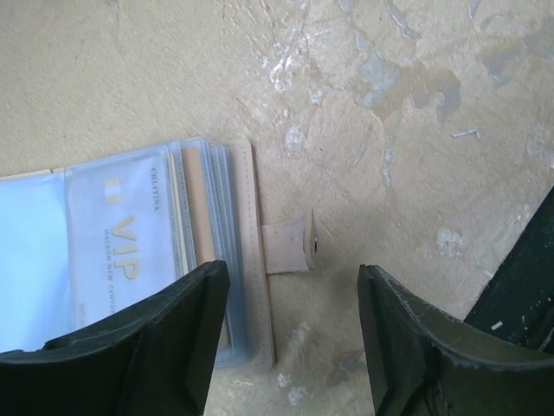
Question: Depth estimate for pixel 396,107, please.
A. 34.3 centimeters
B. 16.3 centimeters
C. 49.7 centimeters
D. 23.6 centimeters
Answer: B. 16.3 centimeters

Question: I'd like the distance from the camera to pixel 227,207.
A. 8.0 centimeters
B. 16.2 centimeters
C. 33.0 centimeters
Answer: B. 16.2 centimeters

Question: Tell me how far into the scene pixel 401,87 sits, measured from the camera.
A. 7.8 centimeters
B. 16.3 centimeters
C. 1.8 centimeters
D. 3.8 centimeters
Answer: B. 16.3 centimeters

